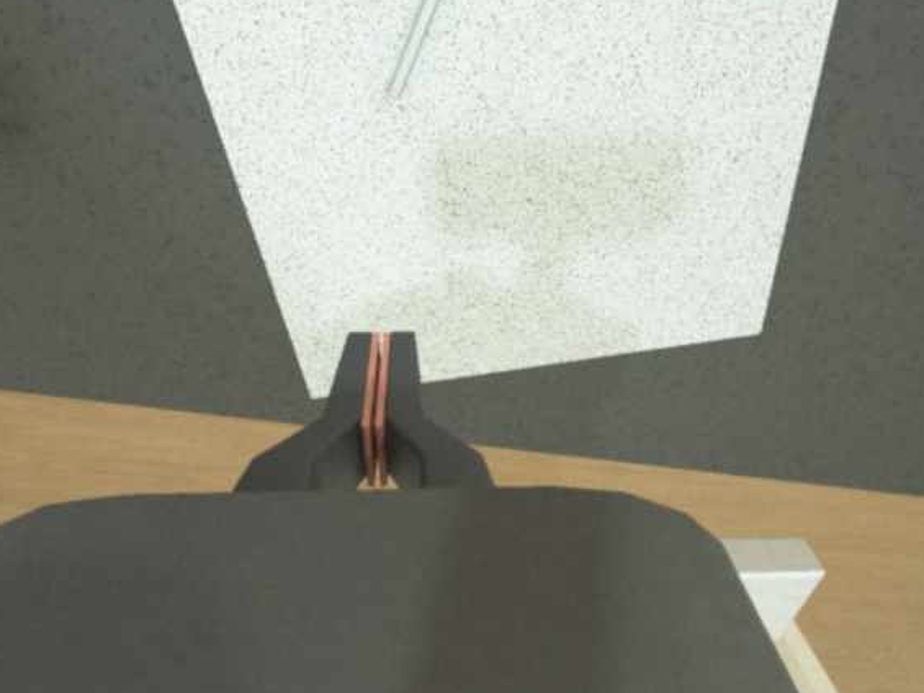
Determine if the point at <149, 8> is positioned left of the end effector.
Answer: Yes
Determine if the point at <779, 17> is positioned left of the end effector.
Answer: No
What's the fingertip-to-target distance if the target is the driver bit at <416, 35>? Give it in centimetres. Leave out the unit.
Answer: 22.3
